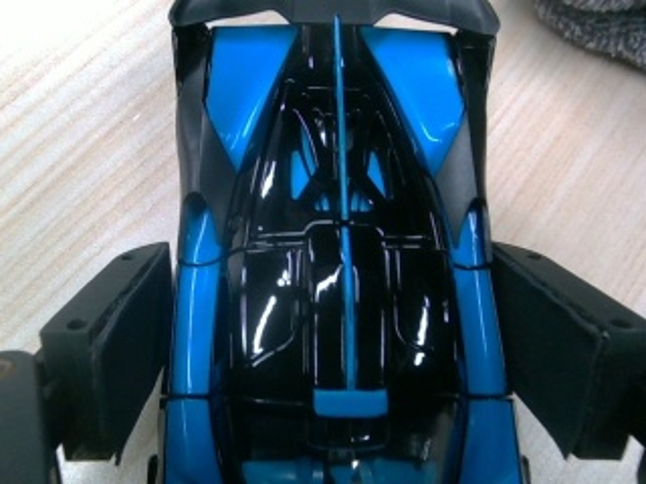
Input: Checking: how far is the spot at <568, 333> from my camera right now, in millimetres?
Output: 68
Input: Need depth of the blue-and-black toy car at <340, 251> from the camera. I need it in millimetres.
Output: 71
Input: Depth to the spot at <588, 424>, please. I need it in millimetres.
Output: 66
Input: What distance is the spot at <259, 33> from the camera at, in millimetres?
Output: 83
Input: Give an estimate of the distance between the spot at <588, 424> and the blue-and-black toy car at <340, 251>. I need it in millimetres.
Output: 44
